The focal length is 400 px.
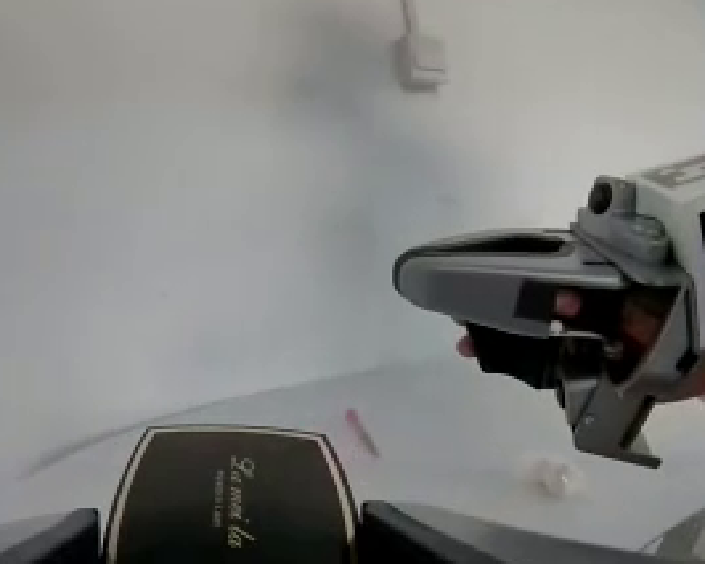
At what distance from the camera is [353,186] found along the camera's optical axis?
714 mm

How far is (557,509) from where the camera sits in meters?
0.446

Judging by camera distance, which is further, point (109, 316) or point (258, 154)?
point (258, 154)

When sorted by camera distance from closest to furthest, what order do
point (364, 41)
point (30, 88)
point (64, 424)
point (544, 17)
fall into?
1. point (30, 88)
2. point (64, 424)
3. point (364, 41)
4. point (544, 17)

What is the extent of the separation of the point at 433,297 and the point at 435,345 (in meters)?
0.682

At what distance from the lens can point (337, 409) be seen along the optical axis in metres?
0.669

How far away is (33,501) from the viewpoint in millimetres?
405

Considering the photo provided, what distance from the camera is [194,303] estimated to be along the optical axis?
0.614 metres

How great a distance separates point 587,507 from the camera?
0.446m

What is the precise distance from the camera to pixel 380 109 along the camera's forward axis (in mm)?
714

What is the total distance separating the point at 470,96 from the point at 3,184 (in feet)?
2.822

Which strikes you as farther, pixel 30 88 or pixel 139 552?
pixel 30 88

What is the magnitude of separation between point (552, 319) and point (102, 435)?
69.0 centimetres

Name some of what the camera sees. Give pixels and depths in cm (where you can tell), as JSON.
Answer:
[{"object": "small white scrap", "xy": [552, 477], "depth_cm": 47.6}, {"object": "case", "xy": [229, 536]}]

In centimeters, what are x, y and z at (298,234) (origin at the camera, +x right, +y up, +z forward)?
(-9.0, 8.2, 68.0)

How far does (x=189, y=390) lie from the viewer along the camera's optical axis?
0.634 meters

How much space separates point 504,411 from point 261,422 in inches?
16.07

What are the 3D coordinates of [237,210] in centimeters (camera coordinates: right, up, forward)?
(-18.1, 11.8, 62.3)
